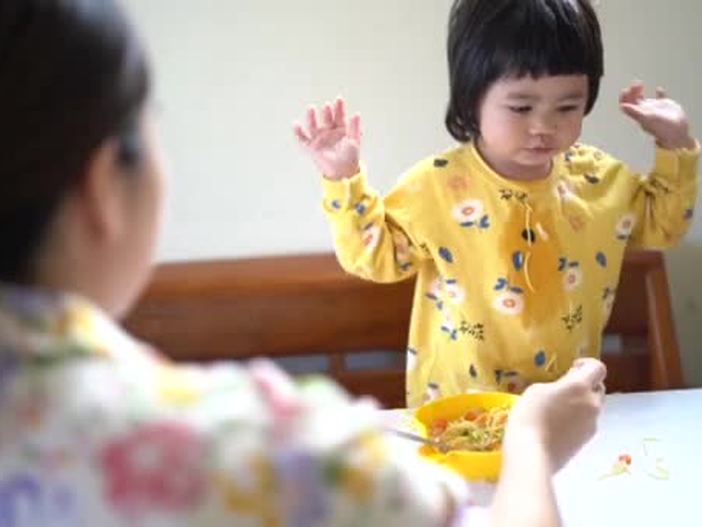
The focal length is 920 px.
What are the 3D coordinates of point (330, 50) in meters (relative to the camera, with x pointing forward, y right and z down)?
(1.65, -0.04, -0.38)

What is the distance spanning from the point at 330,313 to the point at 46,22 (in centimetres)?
124

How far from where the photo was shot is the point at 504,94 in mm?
1179

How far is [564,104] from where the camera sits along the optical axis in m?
1.18

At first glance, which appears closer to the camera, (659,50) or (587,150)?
(587,150)

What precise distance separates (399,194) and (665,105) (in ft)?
1.28

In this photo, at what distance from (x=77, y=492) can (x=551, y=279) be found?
3.05 ft

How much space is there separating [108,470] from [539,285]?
35.9 inches

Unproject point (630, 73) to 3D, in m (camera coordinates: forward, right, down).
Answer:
(1.70, 0.51, -0.35)

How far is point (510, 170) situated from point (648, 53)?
58cm

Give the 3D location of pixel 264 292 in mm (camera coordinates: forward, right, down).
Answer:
(1662, -157, 51)

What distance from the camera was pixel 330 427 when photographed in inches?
18.9

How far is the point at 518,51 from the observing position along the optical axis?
116cm

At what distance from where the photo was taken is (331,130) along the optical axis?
118 cm

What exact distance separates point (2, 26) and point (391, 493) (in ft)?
1.01

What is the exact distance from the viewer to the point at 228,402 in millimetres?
467

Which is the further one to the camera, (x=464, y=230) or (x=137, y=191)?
(x=464, y=230)

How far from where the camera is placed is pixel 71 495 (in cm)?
44

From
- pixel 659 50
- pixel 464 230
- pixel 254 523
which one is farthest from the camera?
pixel 659 50

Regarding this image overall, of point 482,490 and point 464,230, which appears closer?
point 482,490

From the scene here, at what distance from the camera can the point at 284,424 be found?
18.6 inches

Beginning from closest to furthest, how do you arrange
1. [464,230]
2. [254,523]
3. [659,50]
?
1. [254,523]
2. [464,230]
3. [659,50]

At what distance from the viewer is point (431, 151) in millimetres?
1714
